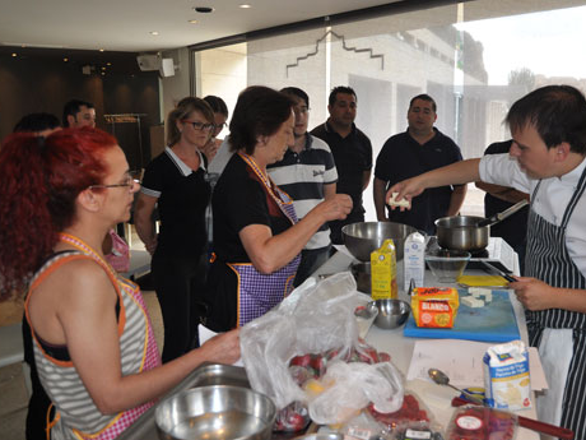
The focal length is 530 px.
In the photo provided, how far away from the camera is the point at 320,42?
5.48 metres

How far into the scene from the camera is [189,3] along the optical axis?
15.8 feet

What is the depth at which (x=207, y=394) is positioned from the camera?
1.10m

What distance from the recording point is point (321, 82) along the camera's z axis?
552cm

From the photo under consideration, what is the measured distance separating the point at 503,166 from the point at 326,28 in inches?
150

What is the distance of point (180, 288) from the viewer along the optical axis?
2.85 metres

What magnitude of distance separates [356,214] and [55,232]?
2.74 meters

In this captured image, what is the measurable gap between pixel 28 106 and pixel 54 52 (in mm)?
1742

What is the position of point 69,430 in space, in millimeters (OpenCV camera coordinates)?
(-527, 496, 1294)

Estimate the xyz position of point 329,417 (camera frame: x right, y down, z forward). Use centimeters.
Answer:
(7, 40, 109)

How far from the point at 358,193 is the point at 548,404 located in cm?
236

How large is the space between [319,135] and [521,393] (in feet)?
9.48

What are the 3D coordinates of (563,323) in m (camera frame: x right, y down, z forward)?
(0.82, 0.31, 1.59)

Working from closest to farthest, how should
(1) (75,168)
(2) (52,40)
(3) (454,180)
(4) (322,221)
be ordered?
(1) (75,168) → (4) (322,221) → (3) (454,180) → (2) (52,40)

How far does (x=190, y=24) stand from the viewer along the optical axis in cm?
587

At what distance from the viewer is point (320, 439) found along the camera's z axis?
1.00 metres

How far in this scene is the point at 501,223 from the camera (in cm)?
305

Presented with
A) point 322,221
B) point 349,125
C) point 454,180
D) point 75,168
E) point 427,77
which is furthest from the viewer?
point 427,77

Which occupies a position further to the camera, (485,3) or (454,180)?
(485,3)

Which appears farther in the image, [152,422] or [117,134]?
[117,134]

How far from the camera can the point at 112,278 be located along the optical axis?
1197 mm

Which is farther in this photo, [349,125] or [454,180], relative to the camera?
[349,125]

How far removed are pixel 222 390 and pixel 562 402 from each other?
3.53ft
